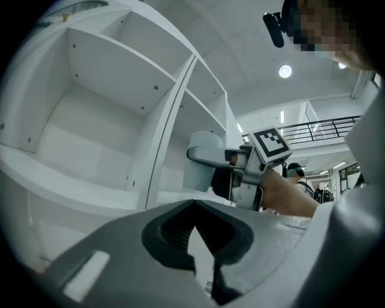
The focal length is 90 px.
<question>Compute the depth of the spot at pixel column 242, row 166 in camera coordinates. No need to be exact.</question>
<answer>14 centimeters.</answer>
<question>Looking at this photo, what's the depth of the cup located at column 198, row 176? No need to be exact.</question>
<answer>17 centimeters, roughly.</answer>
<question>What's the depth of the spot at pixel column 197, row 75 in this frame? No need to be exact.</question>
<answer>40 centimeters from the camera.</answer>
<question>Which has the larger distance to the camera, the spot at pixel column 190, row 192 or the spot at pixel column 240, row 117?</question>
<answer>The spot at pixel column 240, row 117 is deeper.</answer>
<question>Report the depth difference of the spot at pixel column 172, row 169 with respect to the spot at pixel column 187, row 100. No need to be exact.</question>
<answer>About 18 centimeters.</answer>
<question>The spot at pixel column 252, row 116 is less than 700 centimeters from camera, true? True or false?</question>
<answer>true</answer>
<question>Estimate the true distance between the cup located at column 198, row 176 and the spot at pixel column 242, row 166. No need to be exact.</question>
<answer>I'd say 8 centimeters.</answer>
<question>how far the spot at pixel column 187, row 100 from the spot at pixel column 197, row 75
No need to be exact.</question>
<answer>Around 30 centimeters.</answer>
